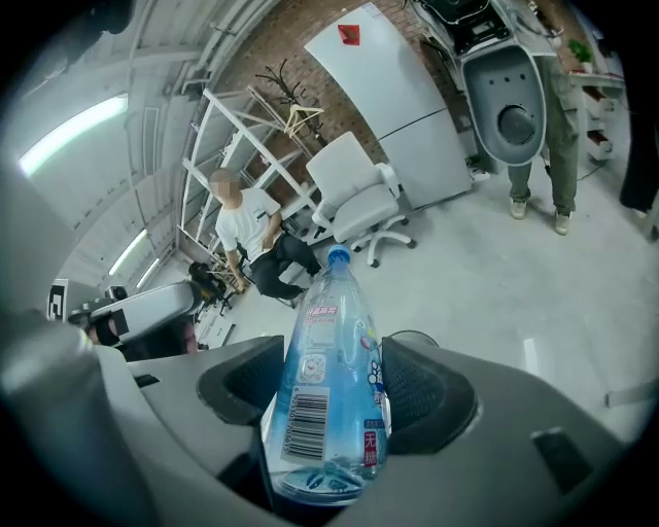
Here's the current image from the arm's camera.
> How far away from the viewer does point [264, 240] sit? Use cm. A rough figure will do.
approximately 99 centimeters
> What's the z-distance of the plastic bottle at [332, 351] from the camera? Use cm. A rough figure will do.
approximately 8 centimeters
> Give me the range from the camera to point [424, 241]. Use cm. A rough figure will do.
approximately 97 centimeters
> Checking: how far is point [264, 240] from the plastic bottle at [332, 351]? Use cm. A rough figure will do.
approximately 103 centimeters
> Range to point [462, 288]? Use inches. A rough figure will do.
approximately 25 inches
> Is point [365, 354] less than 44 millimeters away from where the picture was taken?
no
